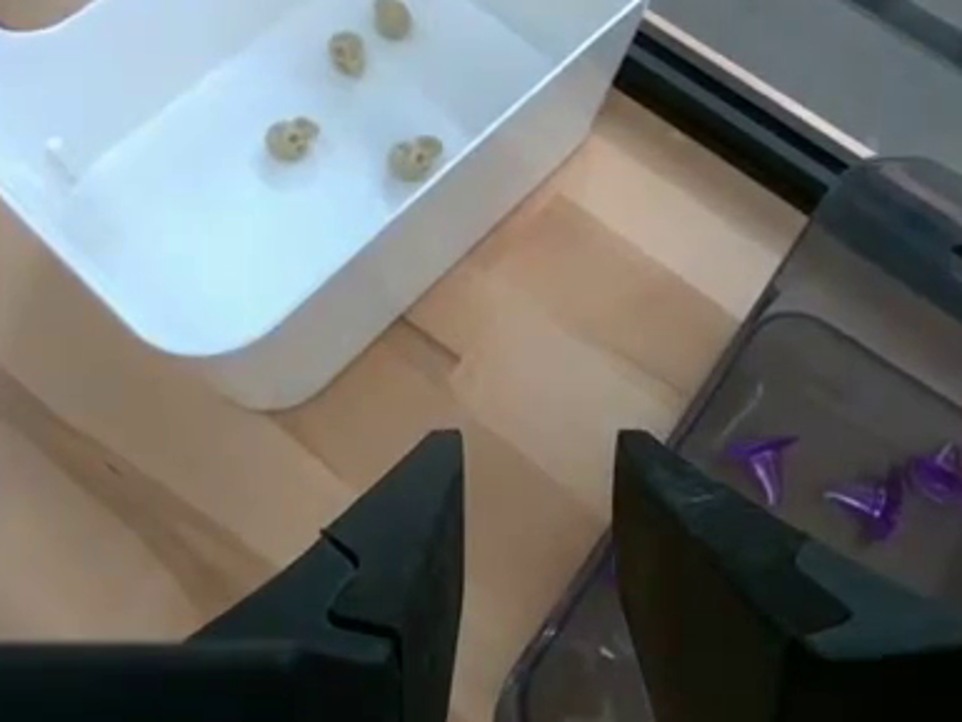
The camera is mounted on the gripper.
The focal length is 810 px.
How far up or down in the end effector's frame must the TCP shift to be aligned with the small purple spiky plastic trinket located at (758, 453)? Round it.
Move 3 in down.
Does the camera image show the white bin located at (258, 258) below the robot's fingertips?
No.
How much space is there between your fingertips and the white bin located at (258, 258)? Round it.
Distance is 8 in.
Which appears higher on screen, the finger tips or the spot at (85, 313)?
The spot at (85, 313) is higher in the photo.
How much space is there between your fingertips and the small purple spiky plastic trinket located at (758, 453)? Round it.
Distance is 7 in.
